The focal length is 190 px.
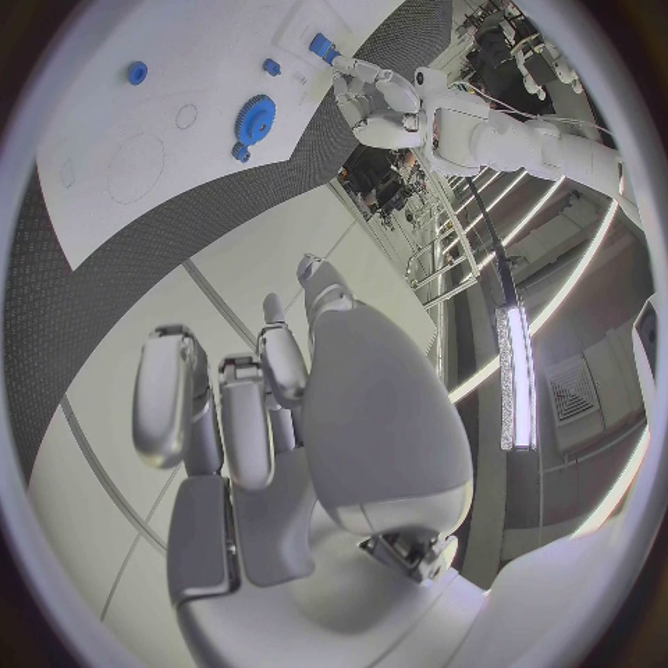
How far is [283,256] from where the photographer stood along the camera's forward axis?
102.1 centimetres

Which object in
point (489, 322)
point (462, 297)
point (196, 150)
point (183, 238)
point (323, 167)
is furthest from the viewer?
point (462, 297)

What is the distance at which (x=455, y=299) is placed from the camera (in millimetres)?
2393

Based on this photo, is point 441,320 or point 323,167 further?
point 441,320

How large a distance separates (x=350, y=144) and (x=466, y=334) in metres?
2.38

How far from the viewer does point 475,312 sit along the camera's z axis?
1999 millimetres

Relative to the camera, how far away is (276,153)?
0.882 ft

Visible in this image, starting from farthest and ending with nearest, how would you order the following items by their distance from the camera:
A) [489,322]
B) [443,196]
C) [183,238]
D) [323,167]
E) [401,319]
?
[489,322] → [401,319] → [443,196] → [323,167] → [183,238]

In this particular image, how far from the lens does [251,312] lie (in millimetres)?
986

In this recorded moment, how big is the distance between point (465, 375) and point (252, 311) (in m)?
2.30

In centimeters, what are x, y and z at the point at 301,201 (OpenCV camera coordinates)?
(-15.5, -62.4, 99.2)

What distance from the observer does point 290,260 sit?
103.4cm

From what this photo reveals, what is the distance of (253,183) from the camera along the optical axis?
0.29 metres

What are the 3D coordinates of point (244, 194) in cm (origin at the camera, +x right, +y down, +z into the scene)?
(-15.8, -21.1, 29.6)

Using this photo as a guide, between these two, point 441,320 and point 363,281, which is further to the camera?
point 441,320

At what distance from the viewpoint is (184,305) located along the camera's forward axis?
0.80m

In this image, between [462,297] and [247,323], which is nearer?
[247,323]

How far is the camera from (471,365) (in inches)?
72.13

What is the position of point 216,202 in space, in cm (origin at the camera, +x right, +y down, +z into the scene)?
(-18.2, -17.2, 24.5)

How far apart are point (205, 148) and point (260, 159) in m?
0.12

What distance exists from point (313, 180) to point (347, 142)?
14.3cm

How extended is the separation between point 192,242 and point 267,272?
2.513ft

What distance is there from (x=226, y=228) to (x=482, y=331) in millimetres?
2582
